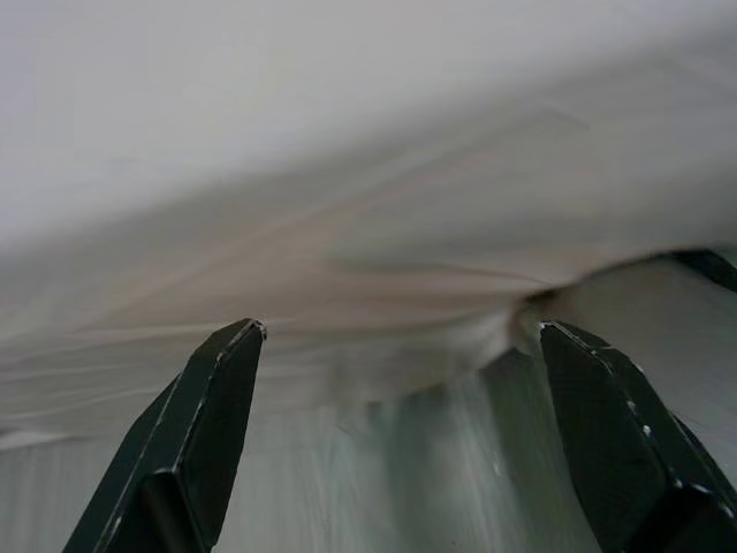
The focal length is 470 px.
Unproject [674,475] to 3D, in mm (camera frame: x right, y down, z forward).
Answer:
(42, 28, 64)

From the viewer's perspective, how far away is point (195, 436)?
0.07 metres

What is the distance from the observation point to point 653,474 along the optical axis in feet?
0.22

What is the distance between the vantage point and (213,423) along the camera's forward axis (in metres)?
0.08

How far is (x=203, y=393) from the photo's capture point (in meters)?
0.08

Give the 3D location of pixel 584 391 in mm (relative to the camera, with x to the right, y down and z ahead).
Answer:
(43, 23, 93)

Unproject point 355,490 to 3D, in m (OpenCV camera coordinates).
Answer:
(-0.016, 0.230, 0.497)

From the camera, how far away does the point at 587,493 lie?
0.09 m

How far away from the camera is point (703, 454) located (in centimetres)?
7.0

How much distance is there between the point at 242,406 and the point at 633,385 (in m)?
0.07

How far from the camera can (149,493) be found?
65 millimetres

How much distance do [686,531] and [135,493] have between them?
0.258 ft

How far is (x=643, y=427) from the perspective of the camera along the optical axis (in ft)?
0.23

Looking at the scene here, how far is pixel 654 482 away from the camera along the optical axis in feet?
0.22

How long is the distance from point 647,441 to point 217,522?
71 mm
